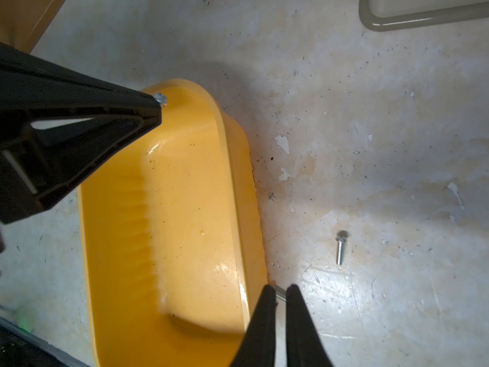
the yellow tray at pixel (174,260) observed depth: 23 centimetres
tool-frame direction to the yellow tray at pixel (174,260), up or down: down
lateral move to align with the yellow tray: 11 centimetres left
